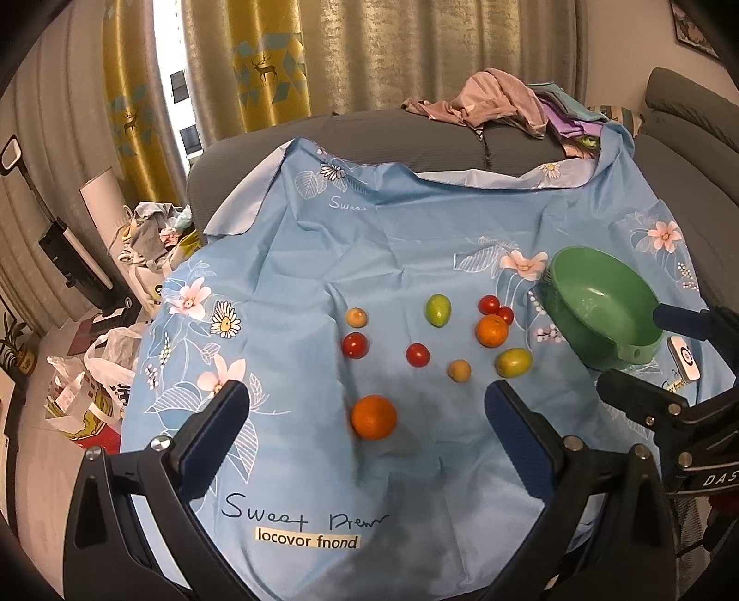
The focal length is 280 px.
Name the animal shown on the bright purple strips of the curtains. The curtain strips are yellow rather than purple, and they show a deer.
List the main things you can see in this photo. In view are a blue floral cloth over a grey sofa, orange fruits, small red, green and tan round items, a green bowl, clothes, curtains, bags and black gripper parts.
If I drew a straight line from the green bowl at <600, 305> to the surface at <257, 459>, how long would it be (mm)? 540
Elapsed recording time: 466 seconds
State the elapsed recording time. 466 seconds
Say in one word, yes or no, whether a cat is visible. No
